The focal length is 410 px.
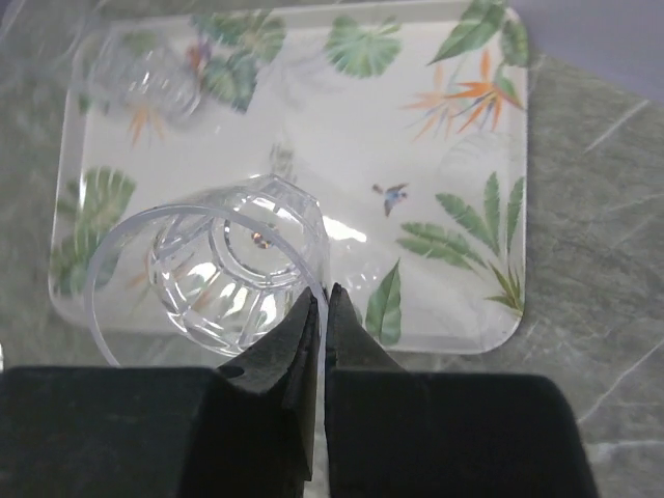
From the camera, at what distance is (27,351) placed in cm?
42.3

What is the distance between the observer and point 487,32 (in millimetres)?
361

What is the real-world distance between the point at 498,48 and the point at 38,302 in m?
0.519

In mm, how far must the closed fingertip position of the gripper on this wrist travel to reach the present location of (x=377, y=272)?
213

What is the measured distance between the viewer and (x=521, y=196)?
1.088ft

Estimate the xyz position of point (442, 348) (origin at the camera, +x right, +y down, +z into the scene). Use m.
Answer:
(0.087, 0.086, 0.346)

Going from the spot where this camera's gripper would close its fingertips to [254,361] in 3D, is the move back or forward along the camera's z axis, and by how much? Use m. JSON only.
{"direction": "back", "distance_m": 0.069}

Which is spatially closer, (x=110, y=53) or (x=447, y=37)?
(x=447, y=37)

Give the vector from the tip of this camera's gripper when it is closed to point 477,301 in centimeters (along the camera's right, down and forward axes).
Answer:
(12.2, 2.8, 19.5)

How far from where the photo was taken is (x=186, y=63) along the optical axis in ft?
1.347

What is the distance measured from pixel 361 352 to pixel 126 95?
0.443 m

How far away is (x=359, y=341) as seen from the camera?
0.302ft

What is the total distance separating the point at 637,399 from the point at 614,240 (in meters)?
0.128

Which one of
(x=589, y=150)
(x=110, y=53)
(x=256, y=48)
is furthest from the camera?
(x=110, y=53)

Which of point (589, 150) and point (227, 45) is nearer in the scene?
point (589, 150)

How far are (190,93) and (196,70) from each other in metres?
0.025

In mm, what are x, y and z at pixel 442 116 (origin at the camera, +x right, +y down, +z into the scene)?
(91, -115, 361)

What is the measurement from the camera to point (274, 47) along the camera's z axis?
395 millimetres

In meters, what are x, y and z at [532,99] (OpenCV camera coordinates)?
(0.169, -0.129, 0.355)

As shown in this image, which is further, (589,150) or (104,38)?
(104,38)

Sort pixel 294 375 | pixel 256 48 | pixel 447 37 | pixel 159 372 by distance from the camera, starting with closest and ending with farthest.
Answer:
pixel 159 372 → pixel 294 375 → pixel 447 37 → pixel 256 48

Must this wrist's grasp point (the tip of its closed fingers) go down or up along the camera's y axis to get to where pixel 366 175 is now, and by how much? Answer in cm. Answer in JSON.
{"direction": "up", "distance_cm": 8.2}

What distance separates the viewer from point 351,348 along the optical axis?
8.8cm

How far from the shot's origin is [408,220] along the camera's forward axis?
358mm

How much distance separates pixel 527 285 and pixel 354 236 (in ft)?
0.503

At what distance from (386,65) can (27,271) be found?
0.427 m

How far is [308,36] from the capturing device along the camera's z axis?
1.279 feet
